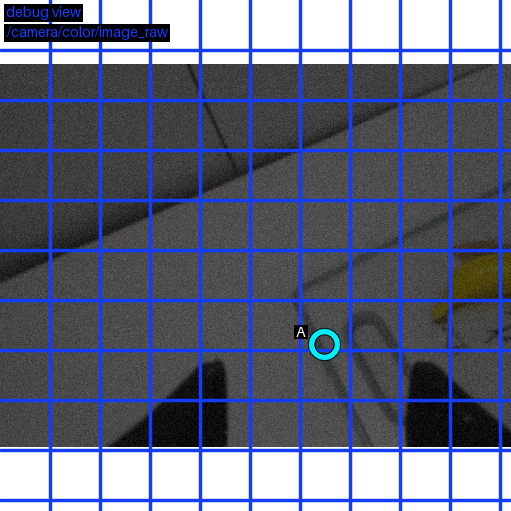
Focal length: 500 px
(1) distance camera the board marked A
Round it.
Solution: 47 centimeters
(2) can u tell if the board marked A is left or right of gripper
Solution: right
